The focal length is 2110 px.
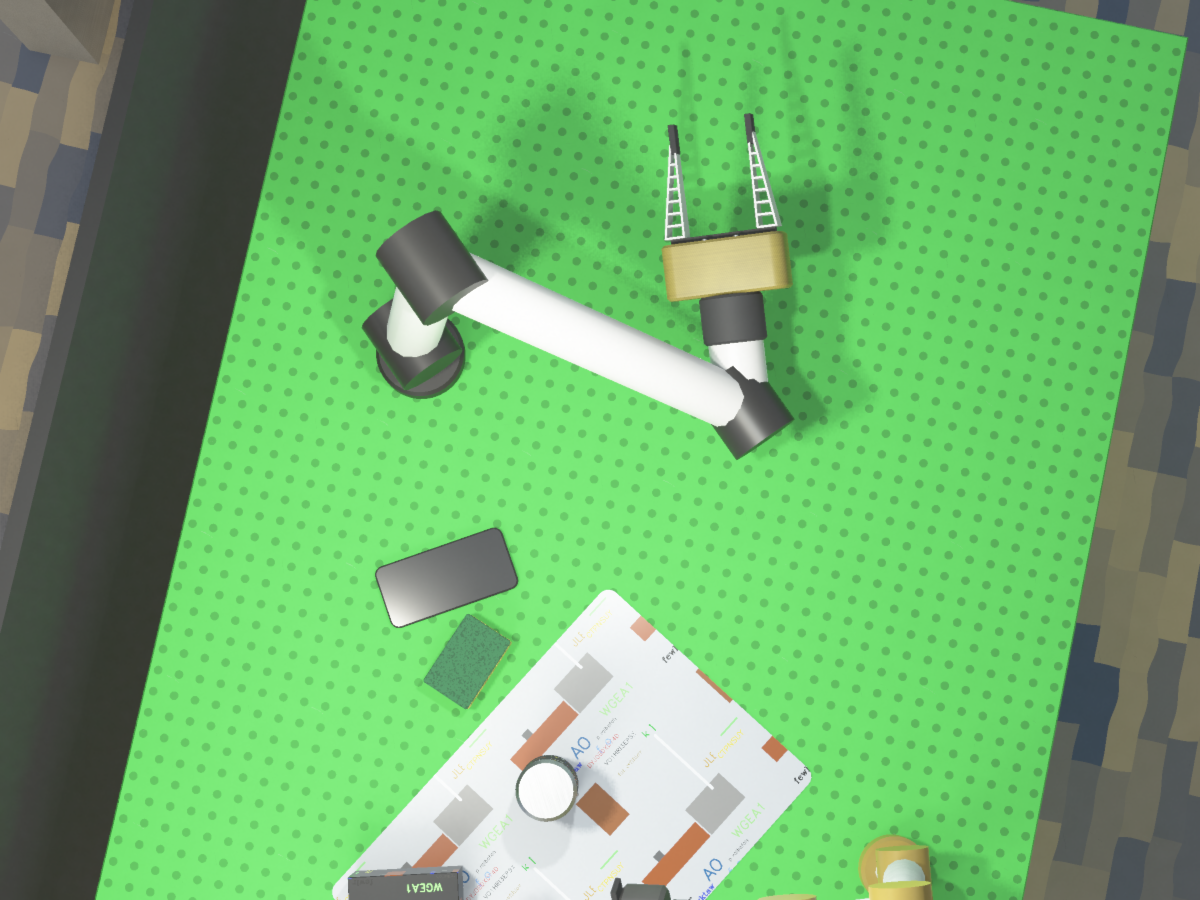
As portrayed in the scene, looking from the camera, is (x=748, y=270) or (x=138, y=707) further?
(x=138, y=707)

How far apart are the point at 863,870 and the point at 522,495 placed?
565 mm

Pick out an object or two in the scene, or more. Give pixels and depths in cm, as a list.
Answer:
- can (547, 788): 225.1 cm
- phone (446, 577): 238.9 cm

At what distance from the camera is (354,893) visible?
2287mm

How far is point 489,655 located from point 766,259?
540 mm

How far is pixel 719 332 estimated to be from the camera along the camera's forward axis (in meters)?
2.221

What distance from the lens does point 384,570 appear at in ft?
7.841

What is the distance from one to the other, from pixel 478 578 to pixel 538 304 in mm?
432

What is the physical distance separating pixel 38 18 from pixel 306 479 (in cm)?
100.0

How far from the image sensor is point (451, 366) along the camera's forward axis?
2.386 m

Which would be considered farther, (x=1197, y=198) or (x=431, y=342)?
(x=1197, y=198)

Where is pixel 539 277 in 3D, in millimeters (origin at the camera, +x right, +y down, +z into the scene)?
(-70, -198, 2432)

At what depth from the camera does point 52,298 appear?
3.184m

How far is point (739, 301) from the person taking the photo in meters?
2.215

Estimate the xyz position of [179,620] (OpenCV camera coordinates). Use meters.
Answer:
(-0.476, 0.193, 2.393)

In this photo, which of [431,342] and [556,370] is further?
[556,370]

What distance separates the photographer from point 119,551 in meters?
2.564

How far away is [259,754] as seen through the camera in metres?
2.378
